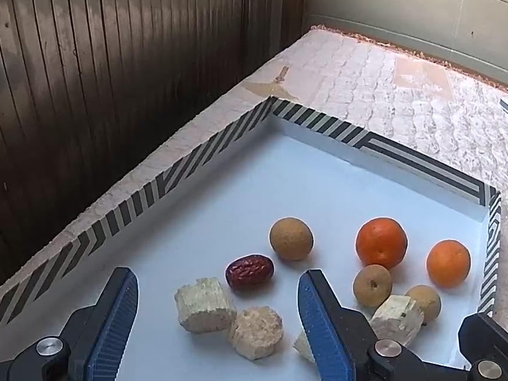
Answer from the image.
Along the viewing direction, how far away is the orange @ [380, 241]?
Around 205 millimeters.

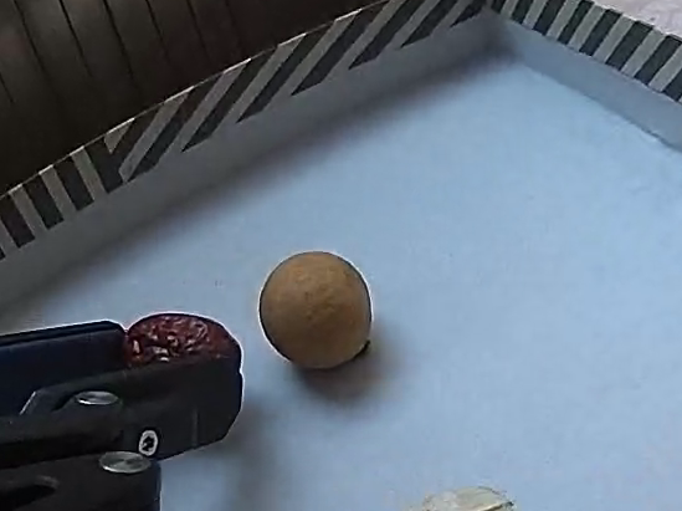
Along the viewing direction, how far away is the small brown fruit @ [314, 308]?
Around 167 millimeters.

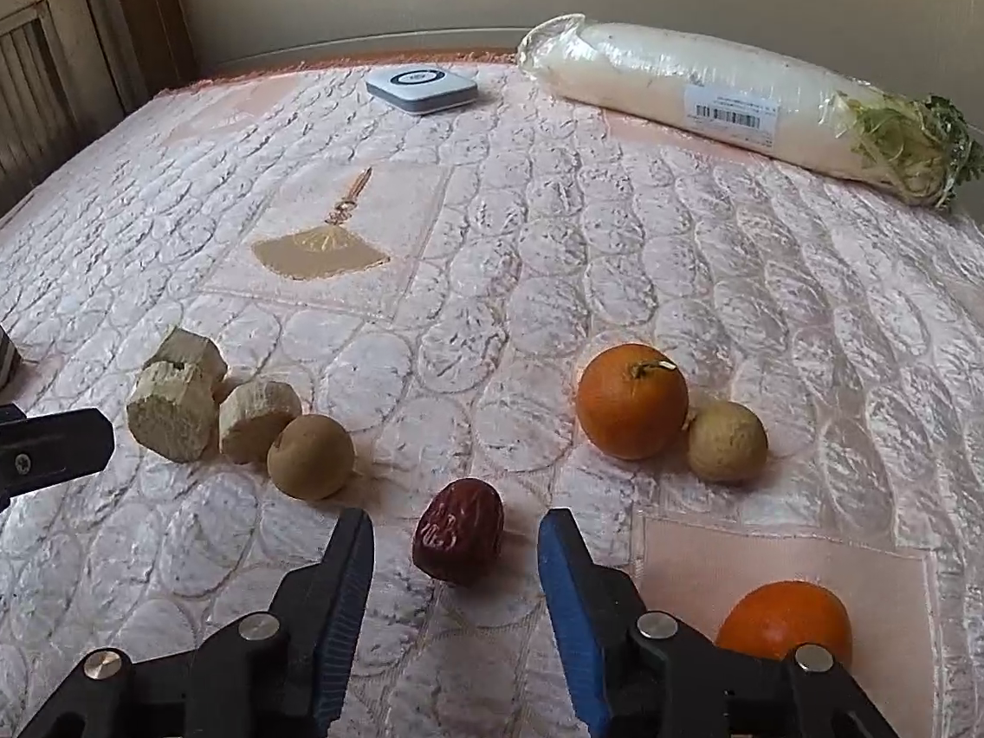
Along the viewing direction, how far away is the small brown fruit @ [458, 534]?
Around 125 millimeters.

